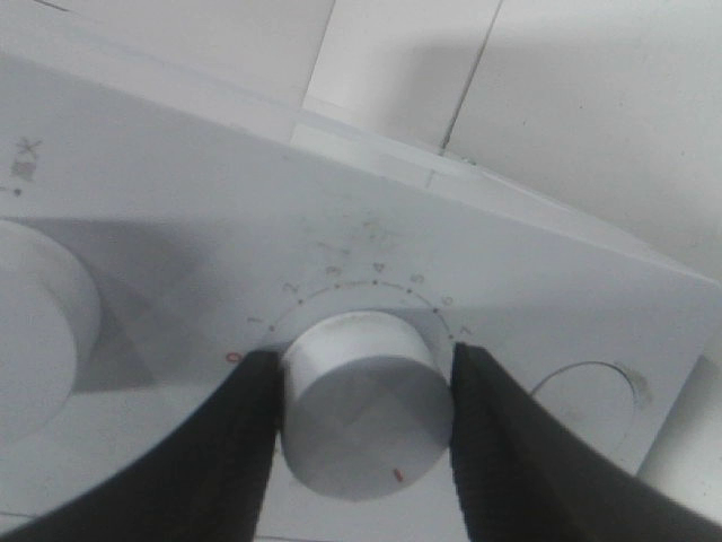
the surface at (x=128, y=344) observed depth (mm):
114
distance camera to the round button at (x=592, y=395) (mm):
147
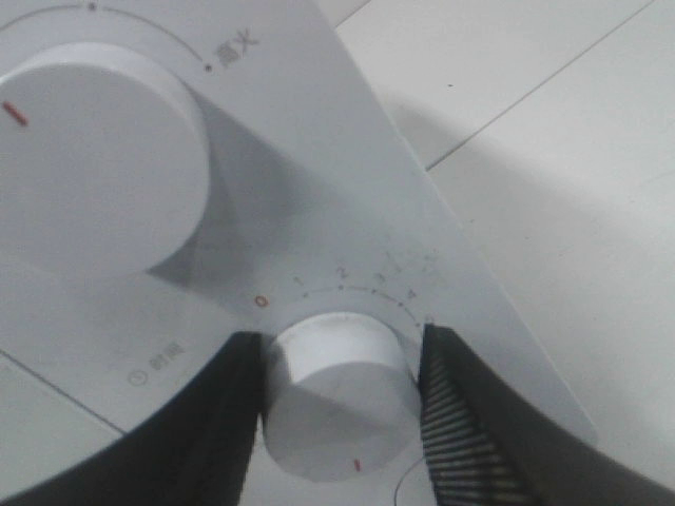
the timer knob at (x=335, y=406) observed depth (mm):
111
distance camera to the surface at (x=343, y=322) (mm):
122
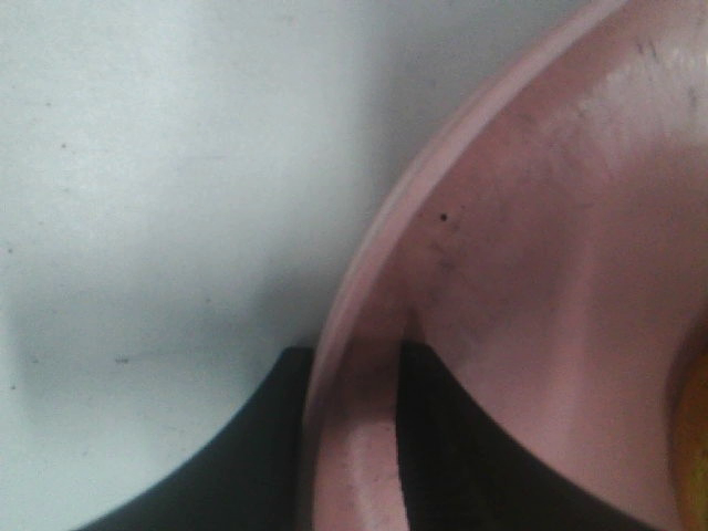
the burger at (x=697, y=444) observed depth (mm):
119
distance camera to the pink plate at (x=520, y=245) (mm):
112
